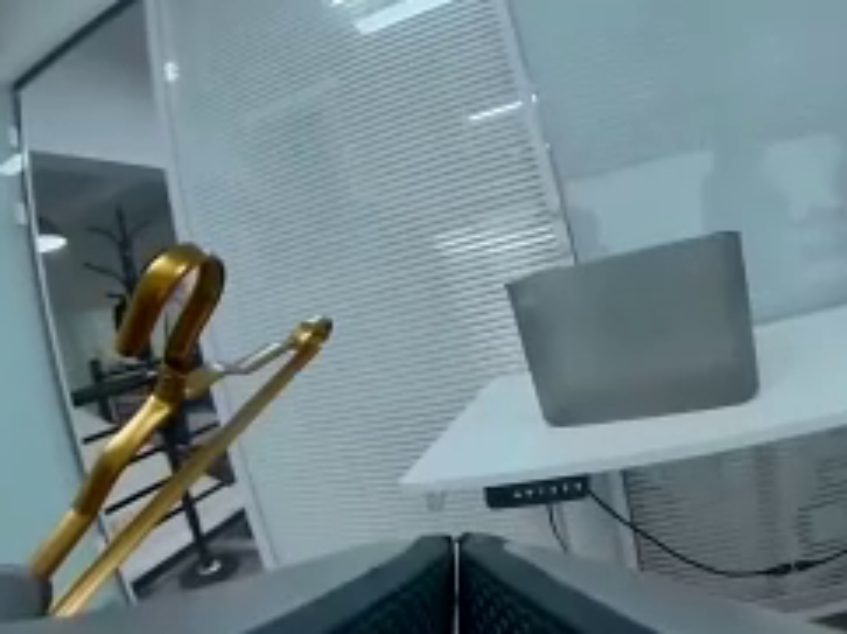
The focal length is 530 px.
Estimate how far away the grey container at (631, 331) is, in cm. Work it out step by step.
True size ≈ 32.2 cm
Opposite edges: (525, 352), (749, 314)
Size in pixels = √((749 − 525)² + (352 − 314)²) = 227 px
Depth = focal length × true size ÷ size in pixels = 530 × 32.2 ÷ 227 = 75.2 cm
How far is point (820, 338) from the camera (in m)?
0.860
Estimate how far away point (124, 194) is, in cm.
171.1
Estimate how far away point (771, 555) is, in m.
1.117
